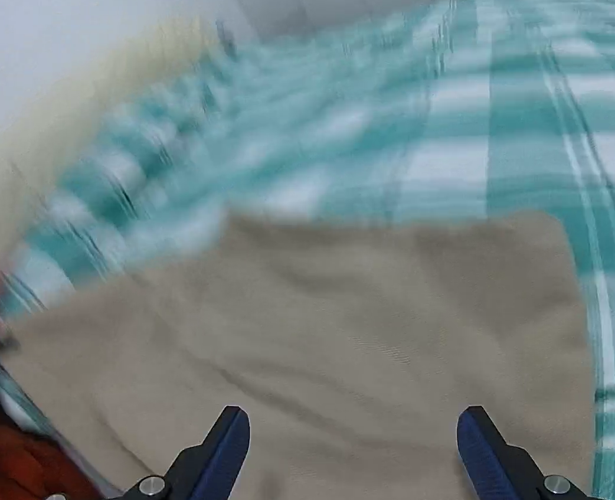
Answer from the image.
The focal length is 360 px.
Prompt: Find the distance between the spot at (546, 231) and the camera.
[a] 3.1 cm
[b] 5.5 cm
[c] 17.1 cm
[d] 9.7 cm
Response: [c] 17.1 cm

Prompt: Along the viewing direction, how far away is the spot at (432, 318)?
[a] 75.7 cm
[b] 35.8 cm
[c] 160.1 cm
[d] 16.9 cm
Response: [d] 16.9 cm

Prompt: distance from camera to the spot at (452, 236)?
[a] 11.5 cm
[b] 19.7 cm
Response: [b] 19.7 cm

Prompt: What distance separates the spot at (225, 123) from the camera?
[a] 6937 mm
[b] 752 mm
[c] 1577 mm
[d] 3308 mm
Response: [b] 752 mm

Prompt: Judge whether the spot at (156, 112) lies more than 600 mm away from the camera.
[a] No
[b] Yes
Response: [b] Yes

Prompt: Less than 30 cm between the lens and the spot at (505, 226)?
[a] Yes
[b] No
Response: [a] Yes

